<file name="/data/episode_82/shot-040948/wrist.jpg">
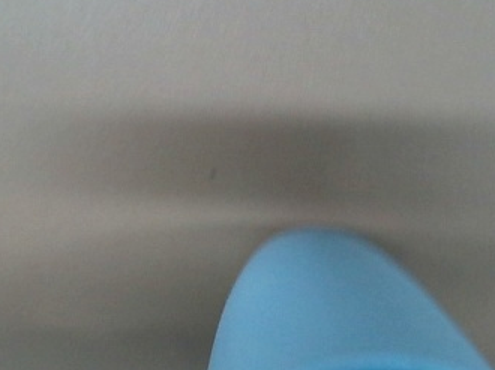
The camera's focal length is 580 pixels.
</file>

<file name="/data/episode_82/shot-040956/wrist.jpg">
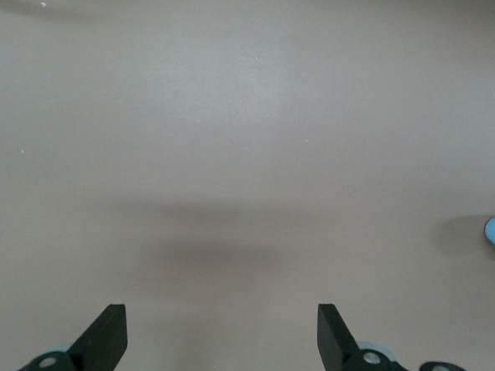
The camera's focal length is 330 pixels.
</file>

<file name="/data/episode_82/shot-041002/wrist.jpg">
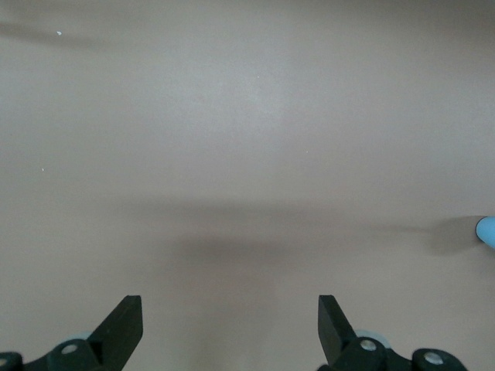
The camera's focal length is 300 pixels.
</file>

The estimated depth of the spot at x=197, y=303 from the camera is 62.5 cm.
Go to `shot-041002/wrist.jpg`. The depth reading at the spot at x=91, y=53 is 52.4 cm.
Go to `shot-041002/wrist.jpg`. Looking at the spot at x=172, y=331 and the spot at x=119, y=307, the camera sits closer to the spot at x=119, y=307.
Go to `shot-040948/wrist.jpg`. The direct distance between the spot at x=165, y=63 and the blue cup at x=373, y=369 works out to 12.3 cm.
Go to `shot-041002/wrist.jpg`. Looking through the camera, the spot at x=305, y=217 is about 60.1 cm away.
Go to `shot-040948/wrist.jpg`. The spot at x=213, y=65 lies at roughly 20.1 cm from the camera.
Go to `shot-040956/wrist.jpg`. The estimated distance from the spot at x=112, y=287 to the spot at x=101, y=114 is 32.5 cm.
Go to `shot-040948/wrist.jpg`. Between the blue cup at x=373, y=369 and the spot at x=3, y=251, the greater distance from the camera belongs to the spot at x=3, y=251.
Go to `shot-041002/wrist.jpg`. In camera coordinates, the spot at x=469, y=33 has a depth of 55.0 cm.
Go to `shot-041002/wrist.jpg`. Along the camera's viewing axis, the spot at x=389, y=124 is 57.4 cm out.
